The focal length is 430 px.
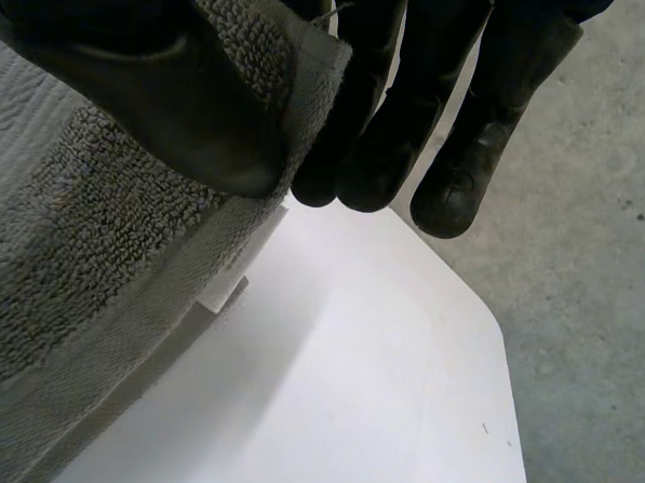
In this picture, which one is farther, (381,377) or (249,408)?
(381,377)

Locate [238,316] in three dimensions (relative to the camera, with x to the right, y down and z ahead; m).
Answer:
(-0.050, 0.044, 0.249)

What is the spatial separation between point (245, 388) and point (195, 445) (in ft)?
0.138

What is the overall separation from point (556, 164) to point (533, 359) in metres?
0.281

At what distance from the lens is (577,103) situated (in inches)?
19.14

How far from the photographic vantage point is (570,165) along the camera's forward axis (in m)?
0.511

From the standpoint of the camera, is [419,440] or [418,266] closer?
[419,440]

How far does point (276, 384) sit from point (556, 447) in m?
0.622

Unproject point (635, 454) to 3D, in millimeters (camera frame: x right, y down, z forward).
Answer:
(456, 310, 629)

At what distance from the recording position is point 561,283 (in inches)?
22.29

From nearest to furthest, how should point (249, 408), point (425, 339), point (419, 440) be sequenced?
point (249, 408) → point (419, 440) → point (425, 339)

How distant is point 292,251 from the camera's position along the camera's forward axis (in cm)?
33.3

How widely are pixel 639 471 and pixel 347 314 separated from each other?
61.3cm

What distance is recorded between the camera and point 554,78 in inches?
19.03

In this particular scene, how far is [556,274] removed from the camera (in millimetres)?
564

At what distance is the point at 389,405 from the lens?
29.6cm

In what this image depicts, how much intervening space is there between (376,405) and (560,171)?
1.285ft

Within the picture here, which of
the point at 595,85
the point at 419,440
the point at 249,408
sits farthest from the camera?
the point at 595,85

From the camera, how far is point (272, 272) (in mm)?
297

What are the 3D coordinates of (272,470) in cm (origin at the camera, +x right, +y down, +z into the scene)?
(-2.4, 11.0, 20.4)

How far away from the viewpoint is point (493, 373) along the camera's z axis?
0.461 m

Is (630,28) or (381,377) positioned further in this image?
(630,28)
